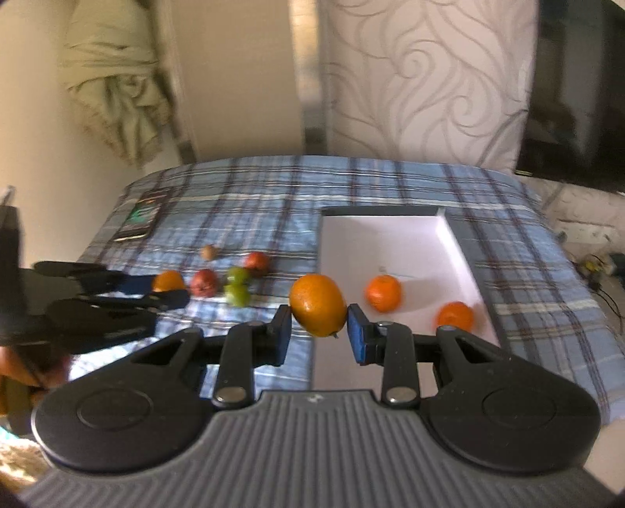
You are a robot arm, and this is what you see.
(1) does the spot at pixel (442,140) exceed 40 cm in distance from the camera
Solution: yes
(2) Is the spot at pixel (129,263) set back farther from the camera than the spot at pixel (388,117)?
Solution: no
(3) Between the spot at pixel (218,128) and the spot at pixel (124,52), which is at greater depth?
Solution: the spot at pixel (218,128)
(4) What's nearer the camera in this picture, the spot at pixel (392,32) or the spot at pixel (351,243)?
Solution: the spot at pixel (351,243)
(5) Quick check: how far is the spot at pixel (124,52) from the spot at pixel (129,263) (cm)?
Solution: around 45.3 cm
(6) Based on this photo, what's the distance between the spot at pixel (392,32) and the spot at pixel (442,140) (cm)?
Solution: around 29.2 cm
